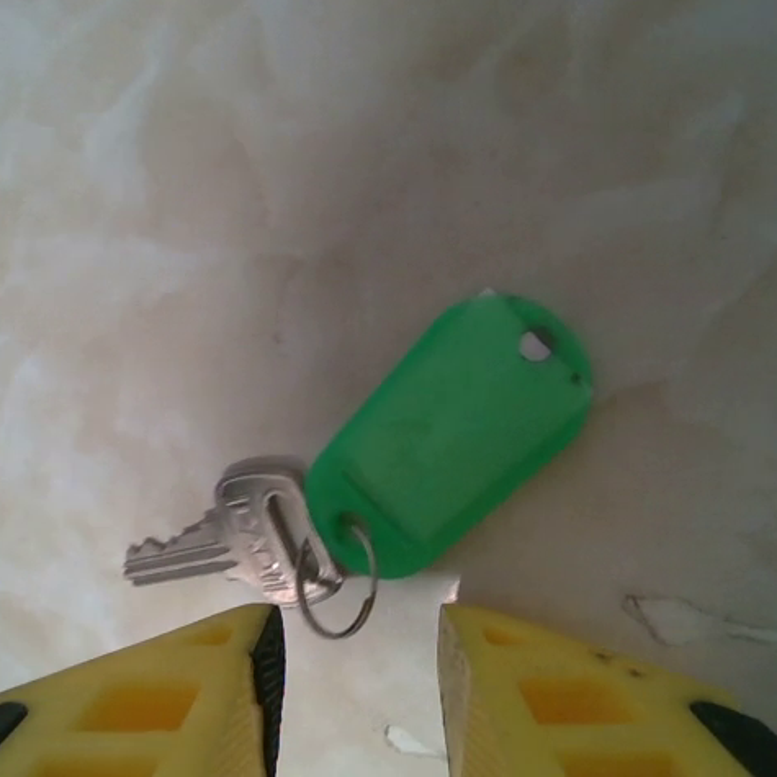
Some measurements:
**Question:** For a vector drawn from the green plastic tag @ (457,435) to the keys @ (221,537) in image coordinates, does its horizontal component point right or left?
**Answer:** left

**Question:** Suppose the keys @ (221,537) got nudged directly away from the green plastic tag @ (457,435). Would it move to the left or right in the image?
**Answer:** left

